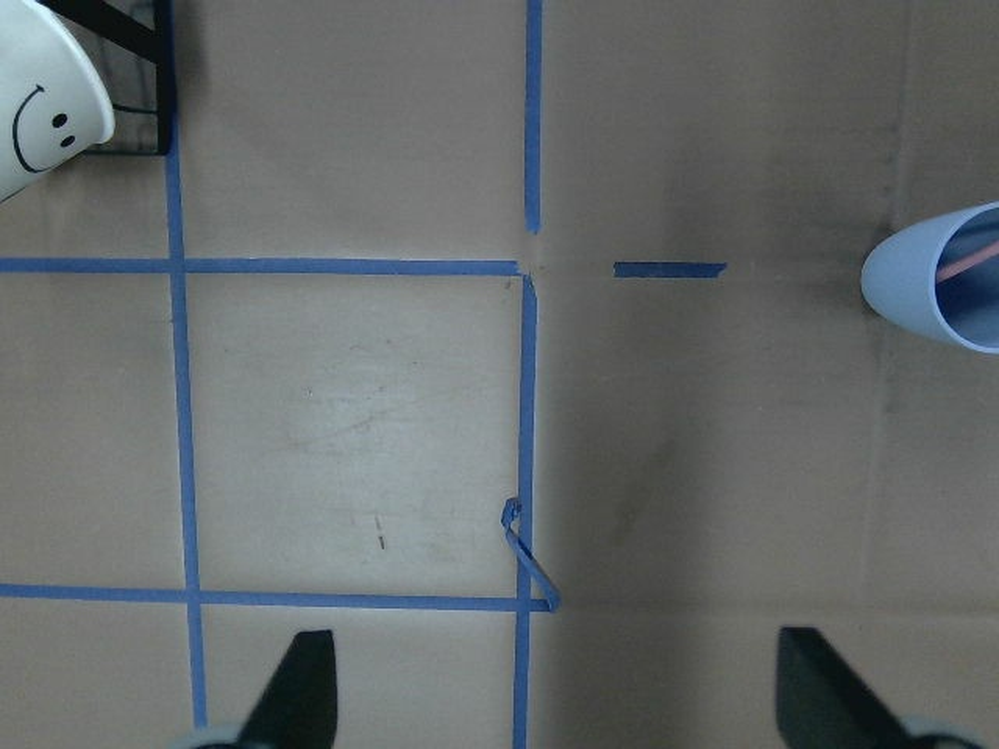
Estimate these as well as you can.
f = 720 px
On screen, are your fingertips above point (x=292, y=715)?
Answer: Yes.
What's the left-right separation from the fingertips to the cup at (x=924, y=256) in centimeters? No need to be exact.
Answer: Best guess: 21 cm to the right.
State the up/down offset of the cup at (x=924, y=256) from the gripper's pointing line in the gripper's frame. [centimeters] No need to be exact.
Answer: 10 cm up in the tool frame.
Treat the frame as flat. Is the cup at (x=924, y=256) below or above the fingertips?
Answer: The cup at (x=924, y=256) appears above the fingertips in the frame.
